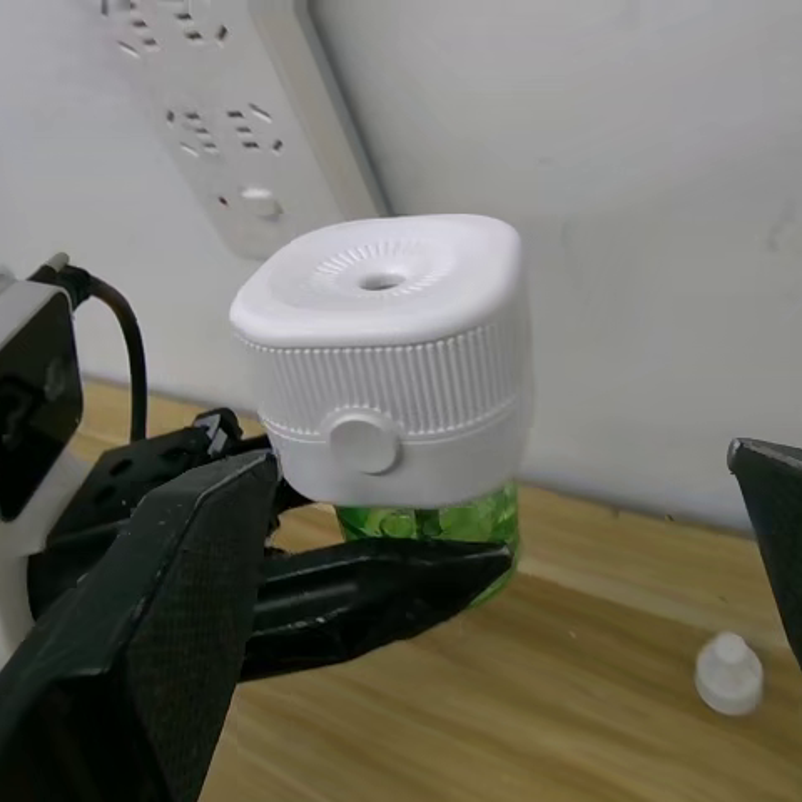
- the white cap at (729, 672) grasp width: 0.03 metres
